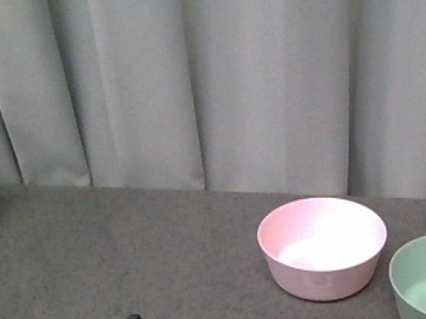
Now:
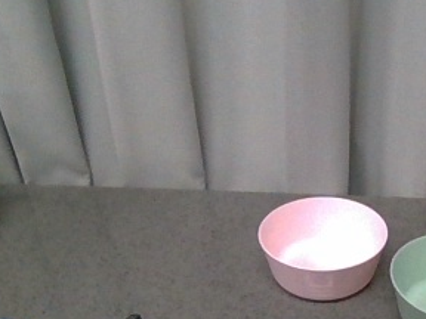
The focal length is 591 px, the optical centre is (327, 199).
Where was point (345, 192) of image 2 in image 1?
[344, 193]
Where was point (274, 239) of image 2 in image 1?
[273, 240]
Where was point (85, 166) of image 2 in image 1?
[84, 166]
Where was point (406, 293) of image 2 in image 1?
[404, 293]
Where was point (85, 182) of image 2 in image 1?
[84, 182]
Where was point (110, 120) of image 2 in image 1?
[110, 120]
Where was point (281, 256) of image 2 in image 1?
[280, 256]
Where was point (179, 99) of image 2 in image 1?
[179, 100]
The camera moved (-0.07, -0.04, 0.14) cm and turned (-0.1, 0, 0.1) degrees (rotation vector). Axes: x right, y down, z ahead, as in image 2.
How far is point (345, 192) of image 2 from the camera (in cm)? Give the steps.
In image 1: (344, 193)
Lens distortion: small
With the camera's turn undone = (344, 193) rotated by (0.1, 0, -0.1) degrees = (344, 192)
Shift in x = 344 - 345 = -1 px, too small to triangulate
Estimated depth ≈ 71.5 cm
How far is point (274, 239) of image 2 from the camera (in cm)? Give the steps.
In image 1: (273, 240)
Lens distortion: small
With the camera's turn undone = (273, 240) rotated by (0.1, 0, -0.1) degrees = (273, 239)
Shift in x = 273 - 274 = -1 px, too small to triangulate
Estimated depth ≈ 57.3 cm
